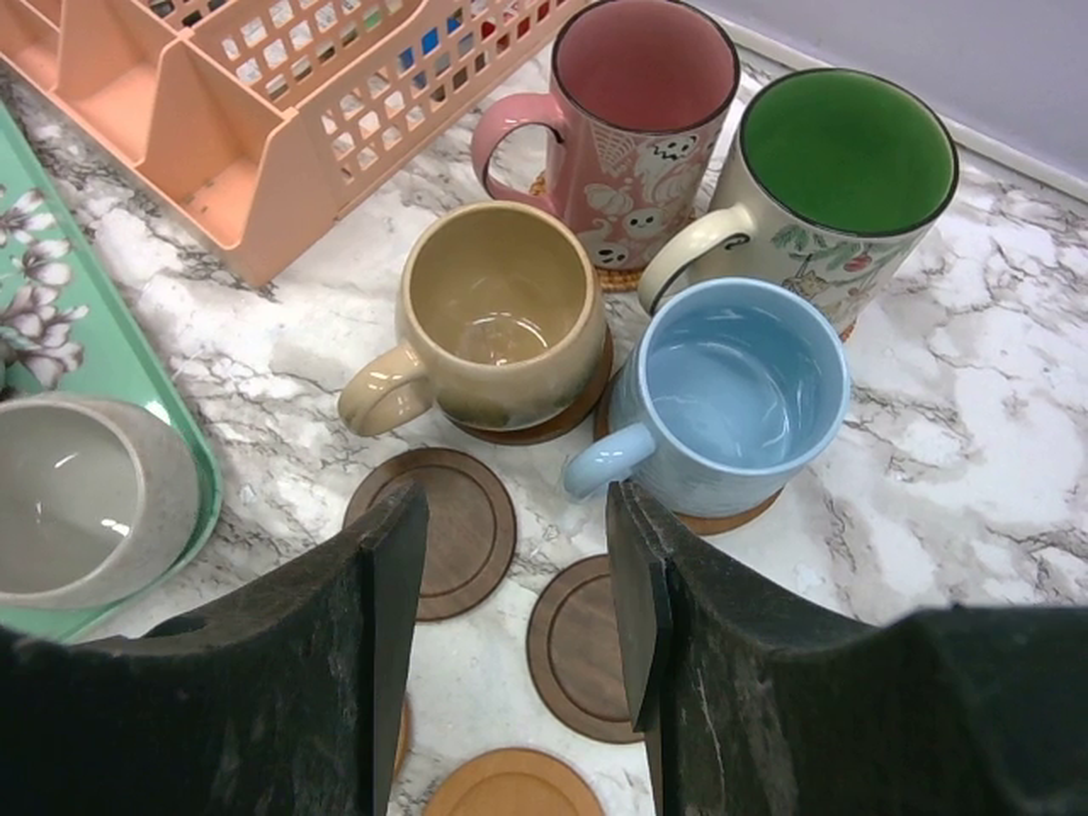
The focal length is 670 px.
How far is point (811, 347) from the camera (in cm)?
30.5
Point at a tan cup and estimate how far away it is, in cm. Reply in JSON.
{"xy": [500, 306], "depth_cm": 36.7}
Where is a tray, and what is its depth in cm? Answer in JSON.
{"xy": [77, 340], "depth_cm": 37.5}
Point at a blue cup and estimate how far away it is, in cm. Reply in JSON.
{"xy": [731, 395], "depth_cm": 36.7}
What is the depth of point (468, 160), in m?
0.44
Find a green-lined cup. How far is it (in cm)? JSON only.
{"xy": [840, 170], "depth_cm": 35.4}
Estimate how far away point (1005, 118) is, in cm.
45.5
